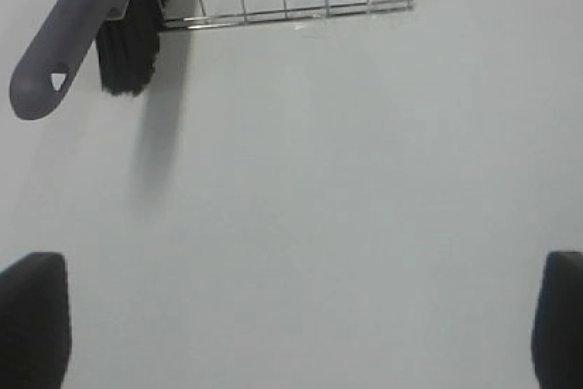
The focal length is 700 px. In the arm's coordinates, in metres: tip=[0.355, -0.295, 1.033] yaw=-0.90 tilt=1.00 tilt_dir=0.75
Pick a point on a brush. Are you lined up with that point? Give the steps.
Brush: pixel (89, 17)
Spot straight below the gripper: below the image
Error right in the image ≈ -0.163 m
Error up in the image ≈ 0.294 m
Image right, in the arm's axes = (cos(yaw), sin(yaw)) = (cos(-0.90), sin(-0.90)) = (0.622, -0.783)
Image up, in the arm's axes = (-sin(yaw), cos(yaw)) = (0.783, 0.622)
Move = error right · image right + error up · image up = -0.163 · (0.622, -0.783) + 0.294 · (0.783, 0.622) = (0.129, 0.310) m
Target = tip + move = (0.355, -0.295) + (0.129, 0.310) = (0.484, 0.015) m
Length of the move = √(0.129² + 0.310²) = 0.336 m
Lined up (within 0.02 m)? 0.336 ≥ 0.02, so no
